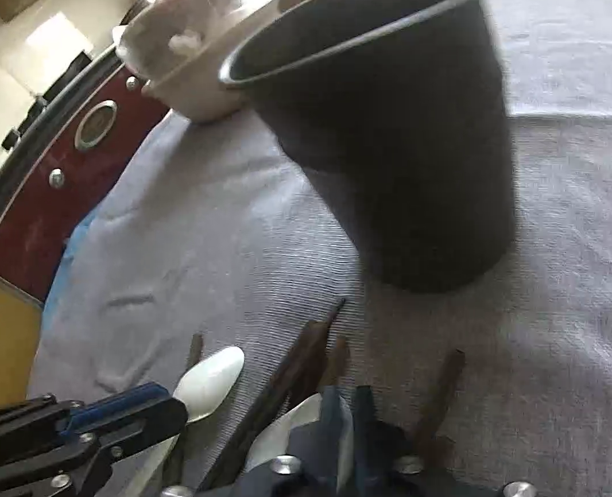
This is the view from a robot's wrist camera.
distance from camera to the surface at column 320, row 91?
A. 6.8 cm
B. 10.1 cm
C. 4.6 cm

A

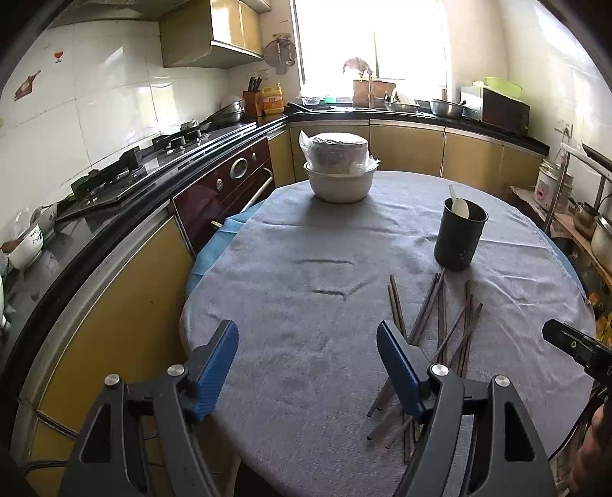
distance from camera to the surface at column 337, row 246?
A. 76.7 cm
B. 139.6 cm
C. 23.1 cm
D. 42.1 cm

D

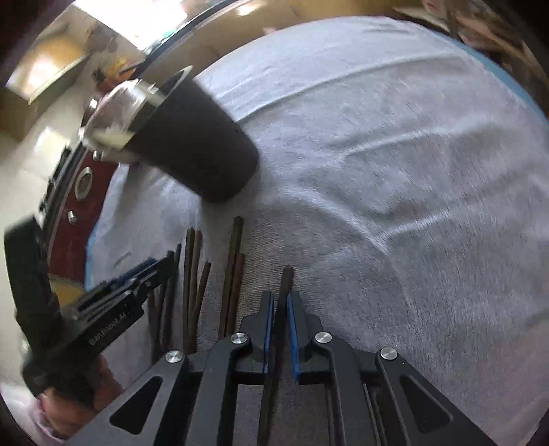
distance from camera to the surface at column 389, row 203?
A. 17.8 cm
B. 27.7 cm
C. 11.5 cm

C

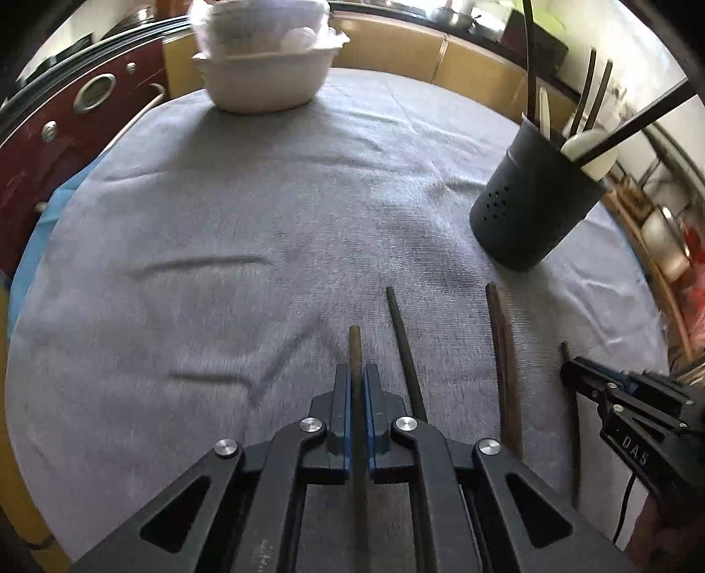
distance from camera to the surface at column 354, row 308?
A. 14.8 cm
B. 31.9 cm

A

